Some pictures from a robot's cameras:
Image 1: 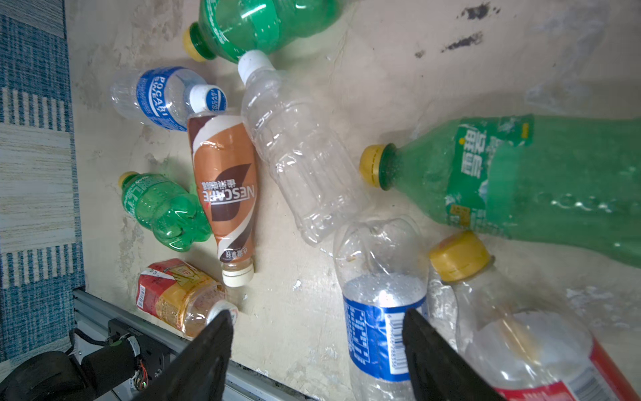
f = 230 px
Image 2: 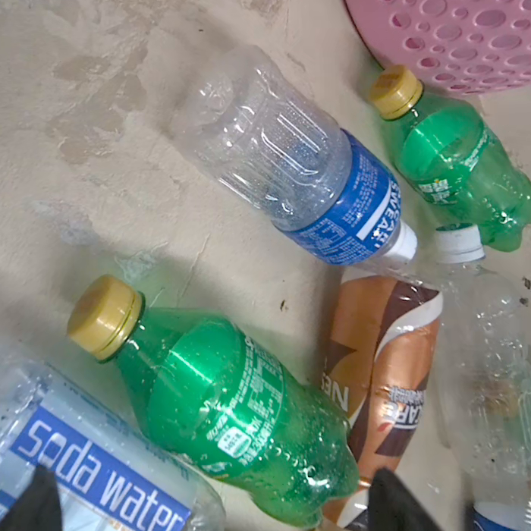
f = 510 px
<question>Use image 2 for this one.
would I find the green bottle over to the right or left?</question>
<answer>Right</answer>
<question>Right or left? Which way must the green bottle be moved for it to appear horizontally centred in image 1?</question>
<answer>Left</answer>
